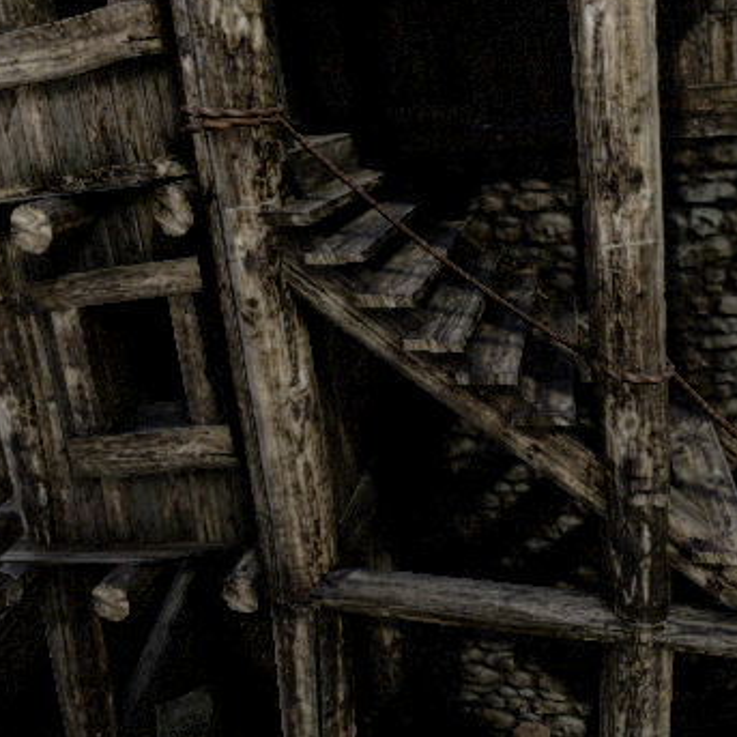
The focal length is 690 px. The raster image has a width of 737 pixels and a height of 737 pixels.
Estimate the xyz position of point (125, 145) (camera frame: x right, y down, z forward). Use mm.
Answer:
(-1596, -1494, 4503)

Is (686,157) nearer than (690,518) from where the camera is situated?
No

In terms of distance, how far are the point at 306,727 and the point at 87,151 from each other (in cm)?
446

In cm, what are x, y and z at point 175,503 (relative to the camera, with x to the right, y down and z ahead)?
(-144, 98, 549)

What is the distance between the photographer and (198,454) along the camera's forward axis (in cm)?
516

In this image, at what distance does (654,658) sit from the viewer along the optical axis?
4501mm

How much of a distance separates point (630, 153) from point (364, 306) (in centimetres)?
173

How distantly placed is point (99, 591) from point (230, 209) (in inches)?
120

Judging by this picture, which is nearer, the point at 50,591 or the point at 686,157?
the point at 686,157

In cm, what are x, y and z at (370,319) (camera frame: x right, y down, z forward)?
(2, -33, 428)

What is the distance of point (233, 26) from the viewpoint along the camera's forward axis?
376cm

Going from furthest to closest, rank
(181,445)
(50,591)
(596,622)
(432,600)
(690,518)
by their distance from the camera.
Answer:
(50,591), (181,445), (432,600), (596,622), (690,518)

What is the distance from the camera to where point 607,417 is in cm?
401

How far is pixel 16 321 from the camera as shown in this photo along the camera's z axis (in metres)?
5.27

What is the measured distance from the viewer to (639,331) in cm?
371

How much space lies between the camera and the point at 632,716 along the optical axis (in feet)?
15.4

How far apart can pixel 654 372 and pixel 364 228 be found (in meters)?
2.05

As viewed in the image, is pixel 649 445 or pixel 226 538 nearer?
pixel 649 445

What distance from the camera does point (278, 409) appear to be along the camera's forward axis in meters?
4.61

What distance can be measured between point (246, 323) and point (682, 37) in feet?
12.9

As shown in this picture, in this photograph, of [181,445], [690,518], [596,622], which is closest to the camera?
[690,518]

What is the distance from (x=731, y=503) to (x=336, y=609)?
9.08 ft

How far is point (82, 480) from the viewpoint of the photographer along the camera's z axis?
222 inches
